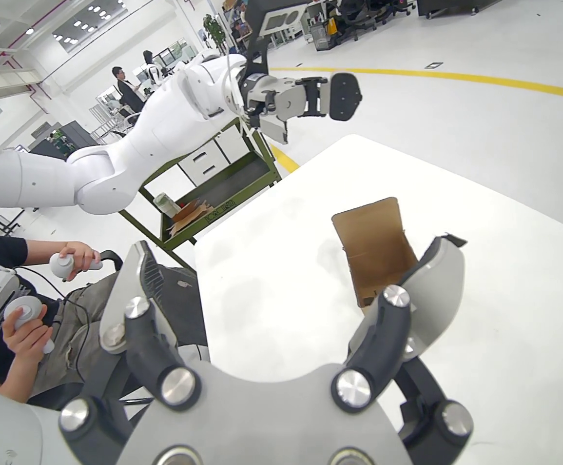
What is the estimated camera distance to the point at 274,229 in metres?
0.574

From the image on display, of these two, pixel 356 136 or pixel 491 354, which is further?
pixel 356 136

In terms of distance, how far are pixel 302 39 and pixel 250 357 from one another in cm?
555.9

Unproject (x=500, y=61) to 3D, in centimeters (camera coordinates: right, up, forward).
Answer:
(166.0, 128.2, 155.7)

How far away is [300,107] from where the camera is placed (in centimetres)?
28.7

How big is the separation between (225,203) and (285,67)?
11.689 feet

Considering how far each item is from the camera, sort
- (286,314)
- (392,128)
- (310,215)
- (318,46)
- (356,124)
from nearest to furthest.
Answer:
(286,314) → (310,215) → (392,128) → (356,124) → (318,46)

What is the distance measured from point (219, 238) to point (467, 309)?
21.93 inches

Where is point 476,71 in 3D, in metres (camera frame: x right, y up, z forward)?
(1.483, 1.217, 1.609)

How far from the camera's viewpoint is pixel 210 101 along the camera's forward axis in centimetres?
34.7

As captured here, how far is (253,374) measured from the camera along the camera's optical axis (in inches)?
15.29

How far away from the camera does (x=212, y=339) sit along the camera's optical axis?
0.467 meters

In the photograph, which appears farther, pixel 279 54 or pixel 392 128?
pixel 279 54

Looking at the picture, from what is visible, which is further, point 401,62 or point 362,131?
point 401,62

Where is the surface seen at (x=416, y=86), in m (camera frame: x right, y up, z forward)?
(1.113, 1.206, 1.822)

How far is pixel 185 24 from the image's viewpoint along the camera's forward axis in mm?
4547

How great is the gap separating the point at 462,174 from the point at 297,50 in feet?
13.423

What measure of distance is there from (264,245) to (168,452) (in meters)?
0.510

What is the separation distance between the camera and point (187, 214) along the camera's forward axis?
1065mm

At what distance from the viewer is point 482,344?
0.277 meters

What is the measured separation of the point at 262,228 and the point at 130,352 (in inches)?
20.98

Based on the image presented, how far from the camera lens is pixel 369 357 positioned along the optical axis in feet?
0.206

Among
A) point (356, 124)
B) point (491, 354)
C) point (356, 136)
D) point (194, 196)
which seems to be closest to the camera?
point (491, 354)
